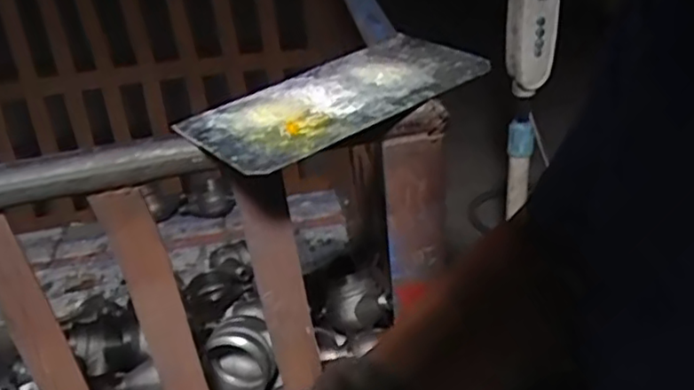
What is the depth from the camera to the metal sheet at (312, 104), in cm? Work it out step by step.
Edges: (211, 156), (467, 52)
Physical size parallel to the image plane ≈ 21.5 cm
Size in pixels = √((467 - 211)² + (156 - 52)²) = 276 px
Focal length ≈ 650 px
Depth = focal length · physical size / size in pixels = 650 · 21.5 / 276 = 50.6 cm
